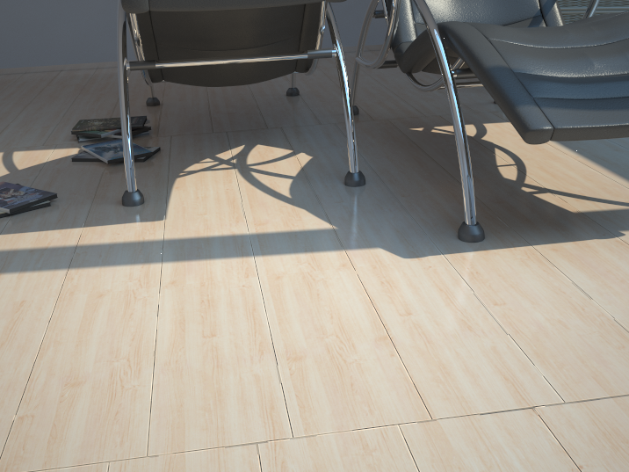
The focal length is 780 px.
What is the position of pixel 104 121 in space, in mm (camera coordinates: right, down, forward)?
(-963, -525, 3586)

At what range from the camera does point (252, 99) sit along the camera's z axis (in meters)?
4.24

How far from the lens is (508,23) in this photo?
3080 mm

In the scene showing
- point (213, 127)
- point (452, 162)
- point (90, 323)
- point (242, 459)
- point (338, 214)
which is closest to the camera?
point (242, 459)

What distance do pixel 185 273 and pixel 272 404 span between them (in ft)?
2.24

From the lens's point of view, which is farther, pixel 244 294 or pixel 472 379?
pixel 244 294

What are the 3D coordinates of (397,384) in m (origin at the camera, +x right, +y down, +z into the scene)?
(0.16, 0.29, 1.50)

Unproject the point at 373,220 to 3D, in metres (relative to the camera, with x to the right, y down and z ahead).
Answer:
(0.18, -0.05, 2.37)

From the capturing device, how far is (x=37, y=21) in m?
5.42

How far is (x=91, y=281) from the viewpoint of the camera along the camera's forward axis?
2.02 m

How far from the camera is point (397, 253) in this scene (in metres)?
2.11

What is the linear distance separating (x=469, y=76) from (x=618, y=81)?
409mm

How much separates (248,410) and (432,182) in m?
1.46

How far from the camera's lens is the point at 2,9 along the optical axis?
535 cm

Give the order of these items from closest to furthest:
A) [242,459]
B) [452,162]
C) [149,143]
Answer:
[242,459] < [452,162] < [149,143]

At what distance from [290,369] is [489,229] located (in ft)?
3.04

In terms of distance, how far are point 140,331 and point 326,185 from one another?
1.14 metres

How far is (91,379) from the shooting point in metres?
1.57

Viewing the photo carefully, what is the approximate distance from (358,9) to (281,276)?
413cm

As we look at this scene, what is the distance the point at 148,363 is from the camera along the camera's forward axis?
63.6 inches

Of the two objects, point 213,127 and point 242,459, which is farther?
point 213,127

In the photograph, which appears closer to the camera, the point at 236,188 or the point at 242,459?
the point at 242,459

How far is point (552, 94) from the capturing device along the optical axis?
2.04m
